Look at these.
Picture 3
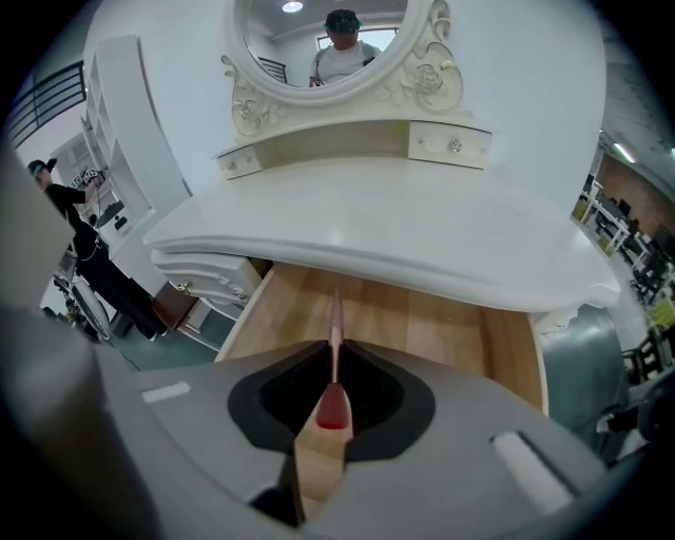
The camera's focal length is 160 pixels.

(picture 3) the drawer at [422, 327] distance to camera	19.6 cm.
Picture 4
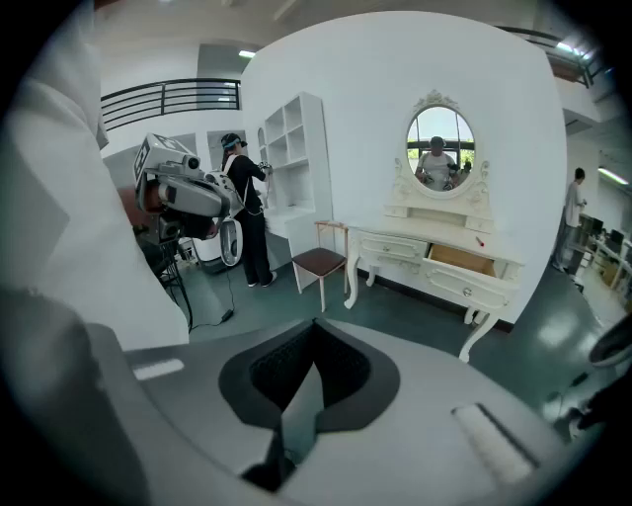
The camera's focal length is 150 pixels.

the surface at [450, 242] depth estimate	53.4 cm.
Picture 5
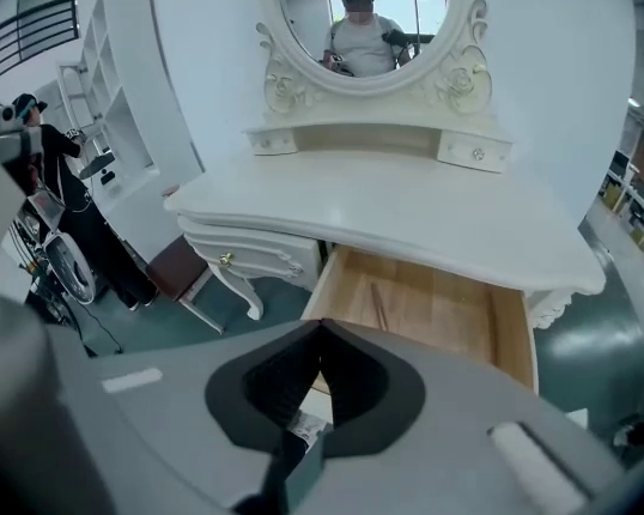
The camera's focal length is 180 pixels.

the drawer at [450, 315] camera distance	26.6 cm.
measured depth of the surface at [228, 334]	89.1 cm.
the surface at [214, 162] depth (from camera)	82.4 cm.
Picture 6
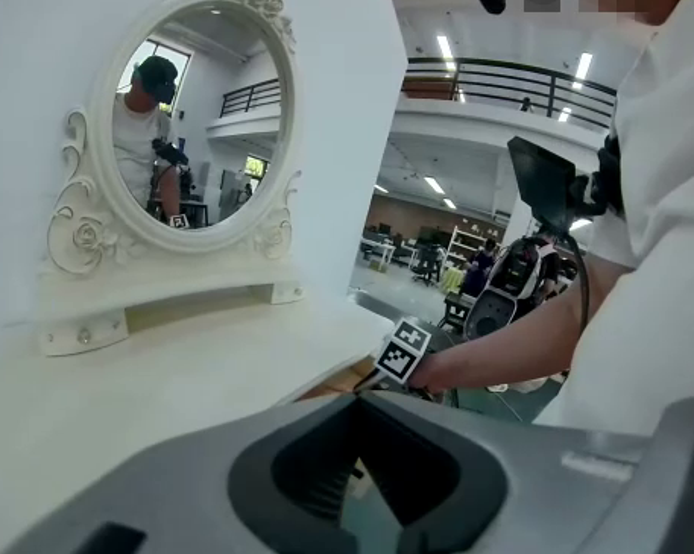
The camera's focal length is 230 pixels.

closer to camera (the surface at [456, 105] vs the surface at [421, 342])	The surface at [421, 342].
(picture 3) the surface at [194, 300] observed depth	55.5 cm.
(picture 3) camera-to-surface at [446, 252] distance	10.4 cm.
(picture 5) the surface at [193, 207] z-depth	34.2 cm.
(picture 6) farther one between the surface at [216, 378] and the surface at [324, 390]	The surface at [324, 390].
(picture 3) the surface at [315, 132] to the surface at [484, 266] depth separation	23.1 cm.
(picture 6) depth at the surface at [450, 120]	248.1 cm.
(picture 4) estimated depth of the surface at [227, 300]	146.0 cm.
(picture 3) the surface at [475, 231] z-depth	11.4 cm.
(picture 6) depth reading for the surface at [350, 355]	53.3 cm.
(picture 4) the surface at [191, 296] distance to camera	154.8 cm.
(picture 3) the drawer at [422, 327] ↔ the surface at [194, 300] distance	83.7 cm.
